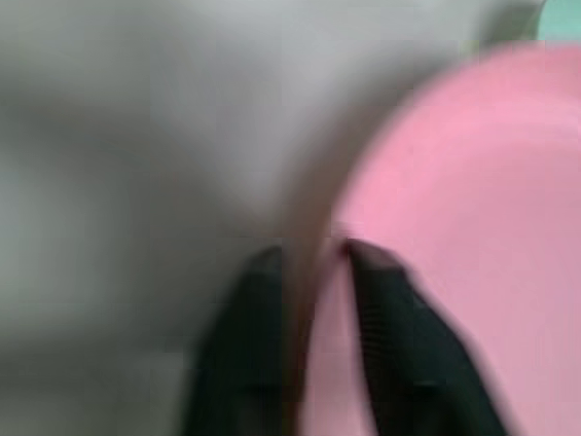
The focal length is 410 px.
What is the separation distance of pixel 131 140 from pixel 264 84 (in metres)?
0.04

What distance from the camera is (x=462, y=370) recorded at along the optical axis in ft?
0.21

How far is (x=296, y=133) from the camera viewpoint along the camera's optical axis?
119 millimetres

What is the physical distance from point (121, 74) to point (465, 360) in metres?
0.10

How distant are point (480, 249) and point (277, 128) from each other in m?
0.07

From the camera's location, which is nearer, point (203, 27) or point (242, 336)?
point (242, 336)

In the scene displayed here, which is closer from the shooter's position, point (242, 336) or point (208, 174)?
point (242, 336)

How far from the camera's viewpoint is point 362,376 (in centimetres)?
8.1

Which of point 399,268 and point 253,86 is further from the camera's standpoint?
point 253,86

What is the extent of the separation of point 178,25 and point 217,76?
17 millimetres

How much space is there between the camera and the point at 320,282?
0.09 metres

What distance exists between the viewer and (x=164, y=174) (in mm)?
97

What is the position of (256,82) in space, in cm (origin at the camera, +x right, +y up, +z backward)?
(-1.0, 3.9, -11.7)

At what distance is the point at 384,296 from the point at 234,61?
79 millimetres

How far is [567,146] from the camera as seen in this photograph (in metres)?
0.15

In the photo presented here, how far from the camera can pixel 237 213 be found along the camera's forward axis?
10.4 cm

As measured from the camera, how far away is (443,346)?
6.7 centimetres

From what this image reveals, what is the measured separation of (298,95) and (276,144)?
0.02 m

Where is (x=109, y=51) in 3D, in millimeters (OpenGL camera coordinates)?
(-44, 41, -97)

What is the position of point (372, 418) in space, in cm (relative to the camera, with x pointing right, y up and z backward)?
(1.6, -3.8, -7.7)

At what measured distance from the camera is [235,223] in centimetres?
10.3
